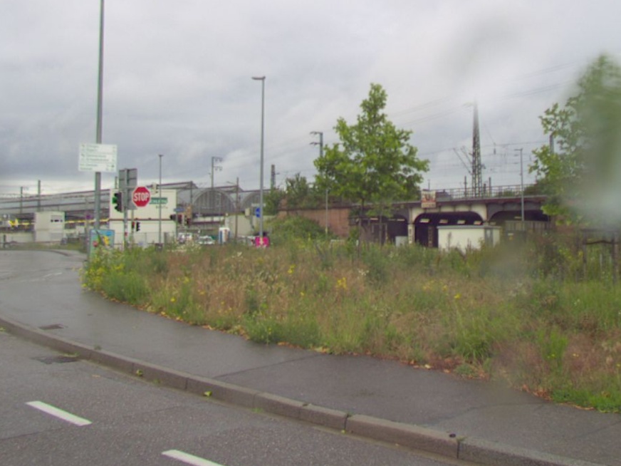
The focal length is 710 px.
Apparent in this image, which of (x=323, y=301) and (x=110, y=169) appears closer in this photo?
(x=323, y=301)

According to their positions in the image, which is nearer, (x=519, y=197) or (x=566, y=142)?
(x=566, y=142)

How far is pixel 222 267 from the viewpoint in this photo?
16.0m

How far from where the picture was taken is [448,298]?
1176cm

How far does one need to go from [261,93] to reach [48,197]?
146 feet

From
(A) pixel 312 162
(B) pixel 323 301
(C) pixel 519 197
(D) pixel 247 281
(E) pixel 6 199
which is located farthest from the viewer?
(E) pixel 6 199

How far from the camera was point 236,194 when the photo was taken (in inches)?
2994

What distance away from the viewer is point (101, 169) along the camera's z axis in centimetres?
1945

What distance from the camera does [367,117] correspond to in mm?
25054

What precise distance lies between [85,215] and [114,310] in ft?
171

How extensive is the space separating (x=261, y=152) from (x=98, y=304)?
20.0 meters

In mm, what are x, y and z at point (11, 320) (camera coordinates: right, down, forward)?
(-4523, 1285, 10954)

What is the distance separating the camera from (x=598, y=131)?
619 inches

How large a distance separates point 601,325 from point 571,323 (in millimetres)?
556

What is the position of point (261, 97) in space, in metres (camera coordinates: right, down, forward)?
(-2.29, -6.27, 33.67)

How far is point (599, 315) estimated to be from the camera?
9.77 metres

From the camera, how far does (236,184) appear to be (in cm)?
7594

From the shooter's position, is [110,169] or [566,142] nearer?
[566,142]

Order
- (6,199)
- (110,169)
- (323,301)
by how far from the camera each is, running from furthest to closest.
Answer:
(6,199), (110,169), (323,301)

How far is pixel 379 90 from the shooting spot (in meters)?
24.4

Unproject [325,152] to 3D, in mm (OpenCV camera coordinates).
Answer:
(571, -2808, 25289)

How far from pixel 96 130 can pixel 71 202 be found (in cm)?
5568

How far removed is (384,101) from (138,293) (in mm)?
14069
